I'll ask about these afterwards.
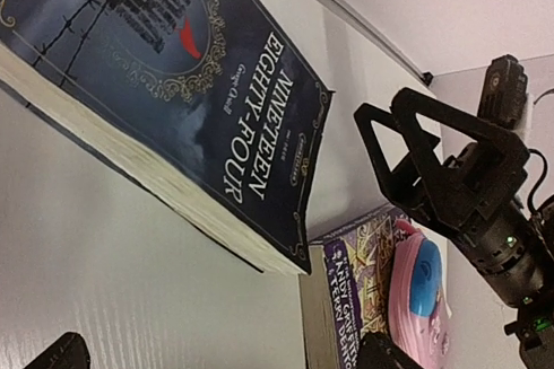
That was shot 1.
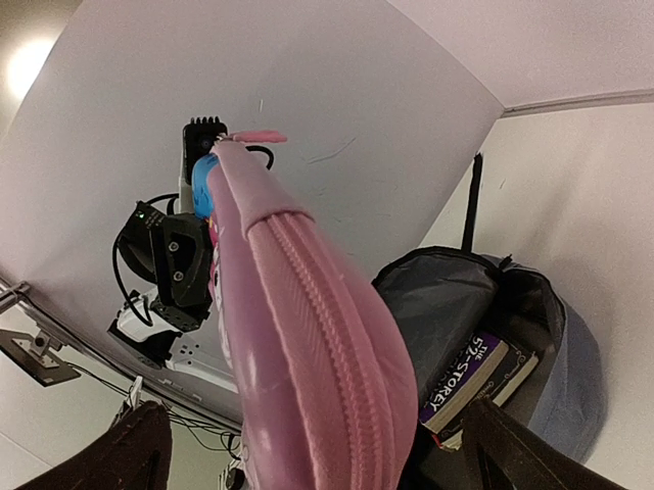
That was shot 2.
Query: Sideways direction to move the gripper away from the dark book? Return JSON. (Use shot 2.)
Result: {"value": "left"}
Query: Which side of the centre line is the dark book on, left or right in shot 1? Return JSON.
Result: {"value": "left"}
